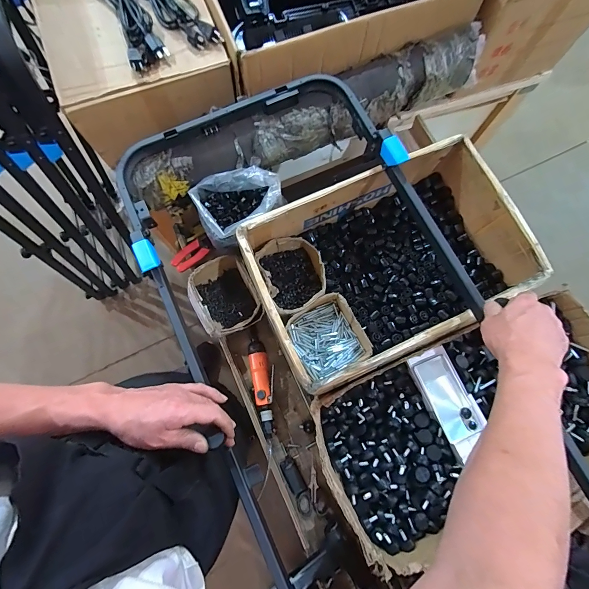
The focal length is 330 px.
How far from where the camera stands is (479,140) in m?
1.182

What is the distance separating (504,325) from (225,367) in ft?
3.732

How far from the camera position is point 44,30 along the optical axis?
0.687 m

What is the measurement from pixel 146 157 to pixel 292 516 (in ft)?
2.648

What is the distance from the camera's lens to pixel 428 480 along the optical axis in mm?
633

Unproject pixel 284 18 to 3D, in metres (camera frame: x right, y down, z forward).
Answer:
(-0.023, -0.657, 0.791)

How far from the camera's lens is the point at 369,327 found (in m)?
0.732

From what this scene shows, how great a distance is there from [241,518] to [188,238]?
3.664ft

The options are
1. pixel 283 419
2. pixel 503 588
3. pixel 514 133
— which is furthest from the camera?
pixel 514 133

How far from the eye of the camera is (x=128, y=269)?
1384mm

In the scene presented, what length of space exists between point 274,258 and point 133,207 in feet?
1.013

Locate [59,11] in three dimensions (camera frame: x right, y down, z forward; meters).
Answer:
(-0.501, -0.605, 0.709)

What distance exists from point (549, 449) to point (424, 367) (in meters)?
0.378

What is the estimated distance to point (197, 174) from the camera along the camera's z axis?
696 mm

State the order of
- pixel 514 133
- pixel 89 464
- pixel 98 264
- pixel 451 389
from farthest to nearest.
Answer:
pixel 514 133 → pixel 98 264 → pixel 451 389 → pixel 89 464

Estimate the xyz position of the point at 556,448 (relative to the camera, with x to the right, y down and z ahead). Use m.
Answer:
(0.238, 0.140, 0.302)

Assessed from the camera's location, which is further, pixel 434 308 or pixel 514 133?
pixel 514 133

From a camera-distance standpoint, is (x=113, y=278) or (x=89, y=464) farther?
(x=113, y=278)

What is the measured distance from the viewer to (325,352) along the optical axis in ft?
2.383

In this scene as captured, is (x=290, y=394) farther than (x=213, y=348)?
No

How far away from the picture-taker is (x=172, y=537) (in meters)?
0.345

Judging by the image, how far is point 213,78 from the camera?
678 millimetres

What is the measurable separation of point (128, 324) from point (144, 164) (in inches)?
38.14
